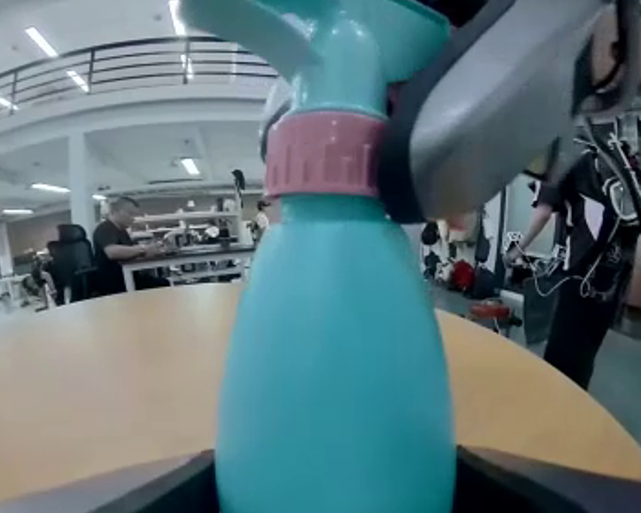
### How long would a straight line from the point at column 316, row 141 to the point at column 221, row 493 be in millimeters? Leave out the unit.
88

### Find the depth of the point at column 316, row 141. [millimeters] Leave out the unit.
59

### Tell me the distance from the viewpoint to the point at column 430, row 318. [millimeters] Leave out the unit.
59

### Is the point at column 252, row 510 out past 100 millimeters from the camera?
No.

